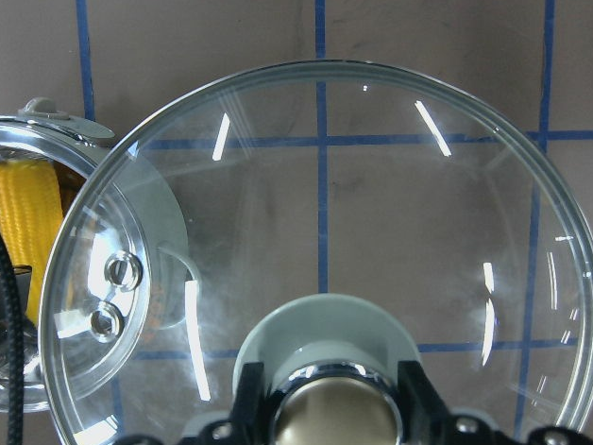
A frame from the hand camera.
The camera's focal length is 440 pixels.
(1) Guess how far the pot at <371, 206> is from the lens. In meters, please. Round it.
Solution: About 0.47 meters.
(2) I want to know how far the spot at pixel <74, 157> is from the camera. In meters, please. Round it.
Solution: About 0.34 meters.
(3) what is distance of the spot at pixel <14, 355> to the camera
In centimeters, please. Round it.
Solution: About 28 centimeters.
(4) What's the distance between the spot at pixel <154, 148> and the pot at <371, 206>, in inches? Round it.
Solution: About 12 inches.
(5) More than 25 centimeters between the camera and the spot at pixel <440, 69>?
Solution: Yes.
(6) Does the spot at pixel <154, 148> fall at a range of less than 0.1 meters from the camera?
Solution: No.
